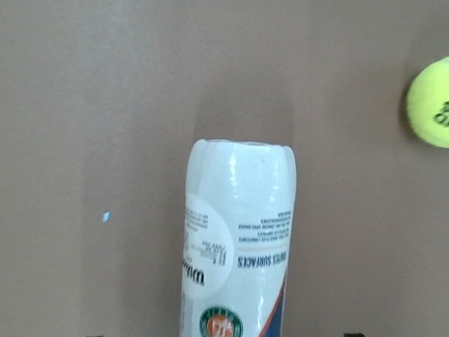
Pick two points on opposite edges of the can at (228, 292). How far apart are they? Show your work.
True span ≈ 6.9 cm
Edges: (181, 290), (284, 295)
Span in the image = √((284 − 181)² + (295 − 290)²) = 103 px
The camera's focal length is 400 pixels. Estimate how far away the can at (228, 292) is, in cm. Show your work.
Depth = focal length × true span ÷ span in the image = 400 × 6.9 ÷ 103 = 26.8 cm
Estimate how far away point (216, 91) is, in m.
0.299
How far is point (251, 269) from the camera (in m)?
0.252
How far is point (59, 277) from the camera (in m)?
0.300
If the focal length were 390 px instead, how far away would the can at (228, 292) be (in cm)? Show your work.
Depth = focal length × true span ÷ span in the image = 390 × 6.9 ÷ 103 = 26.1 cm
